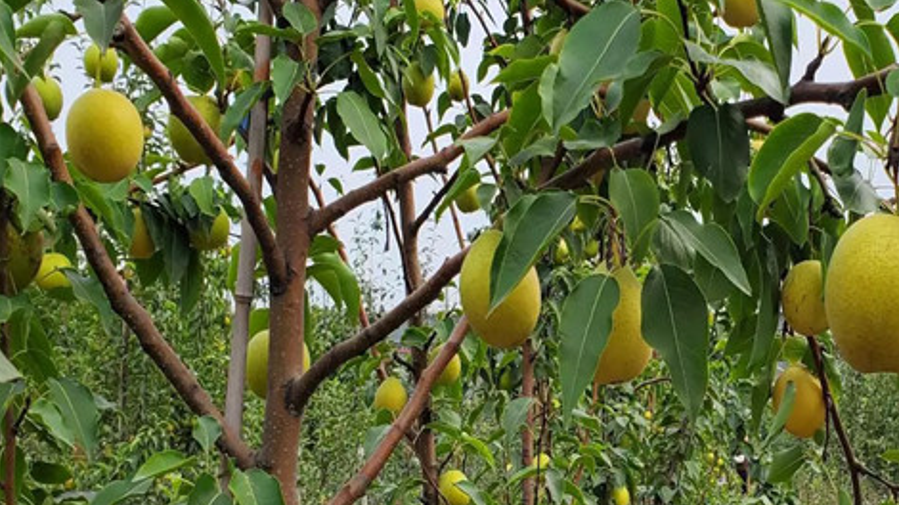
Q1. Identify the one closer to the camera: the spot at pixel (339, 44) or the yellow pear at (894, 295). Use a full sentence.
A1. In the comparison between the spot at pixel (339, 44) and the yellow pear at (894, 295), the closer to the camera is the yellow pear at (894, 295).

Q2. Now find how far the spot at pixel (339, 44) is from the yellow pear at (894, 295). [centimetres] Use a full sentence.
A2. A straight line from the yellow pear at (894, 295) to the spot at pixel (339, 44) would be 76.4 centimetres long.

